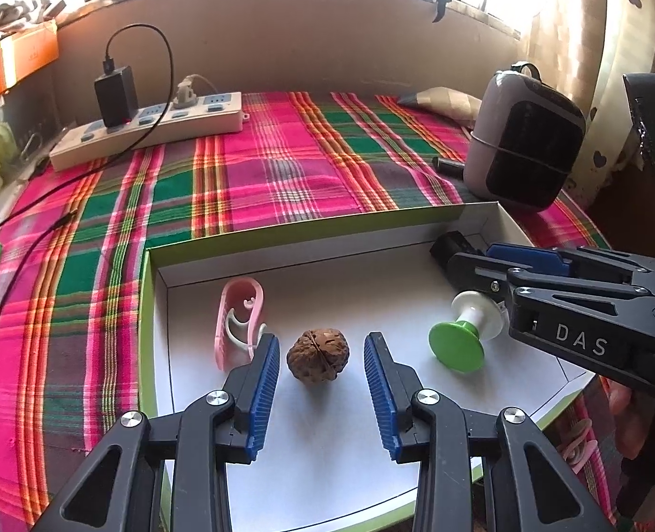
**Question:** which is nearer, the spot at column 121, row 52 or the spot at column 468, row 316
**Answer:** the spot at column 468, row 316

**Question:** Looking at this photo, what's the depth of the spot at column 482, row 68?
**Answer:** 45.2 cm

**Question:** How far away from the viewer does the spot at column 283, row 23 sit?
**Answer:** 34.9 cm

